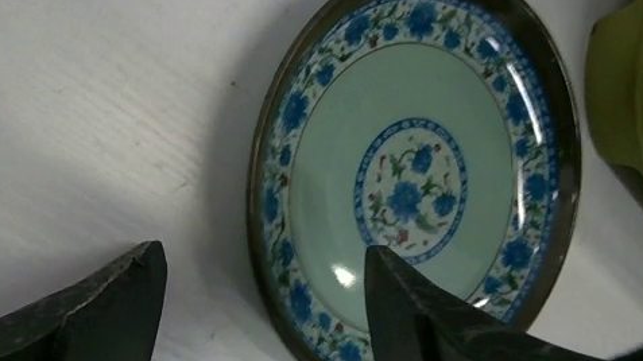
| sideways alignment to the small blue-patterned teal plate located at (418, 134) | 5.4 cm right. |
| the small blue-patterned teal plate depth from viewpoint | 18.9 cm. |
